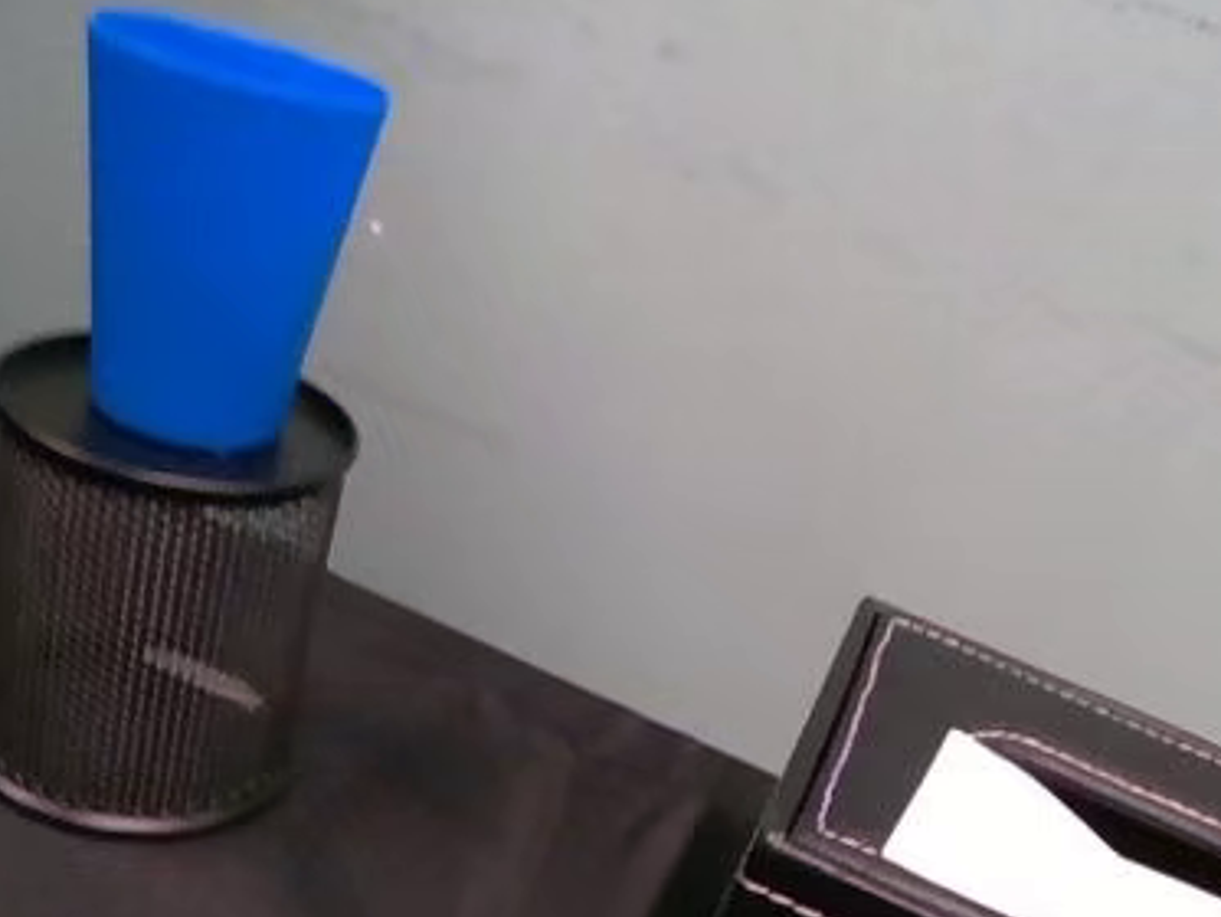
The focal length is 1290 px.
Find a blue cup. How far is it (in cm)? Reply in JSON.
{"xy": [230, 142], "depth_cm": 24.9}
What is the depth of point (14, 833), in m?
0.302
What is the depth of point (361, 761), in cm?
36.7
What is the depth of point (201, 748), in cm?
30.8
